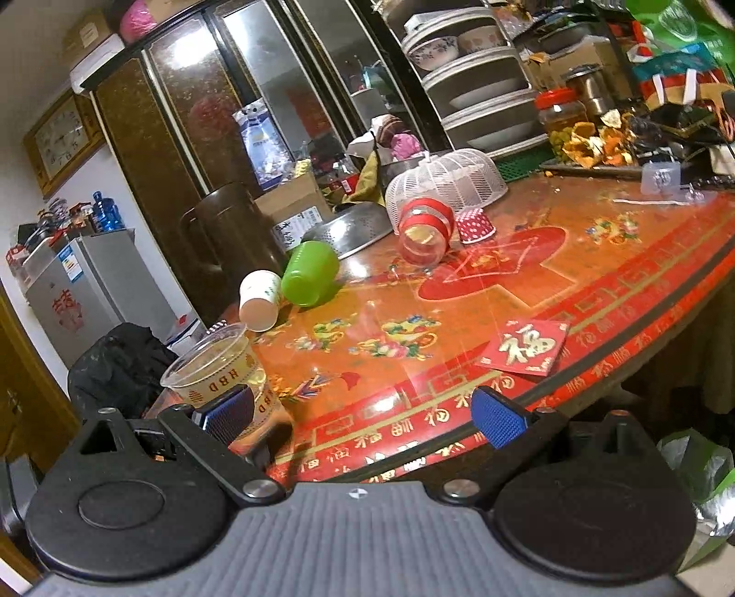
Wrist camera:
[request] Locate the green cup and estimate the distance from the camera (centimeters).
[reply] (310,273), 42.2 cm
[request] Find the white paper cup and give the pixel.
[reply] (260,301)
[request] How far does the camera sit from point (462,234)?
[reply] 38.2 cm
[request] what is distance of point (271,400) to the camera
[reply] 22.2 cm
